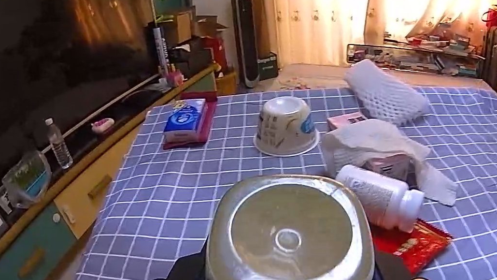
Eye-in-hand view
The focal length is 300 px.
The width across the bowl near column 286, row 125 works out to three inches.
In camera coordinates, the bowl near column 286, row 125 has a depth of fifteen inches.
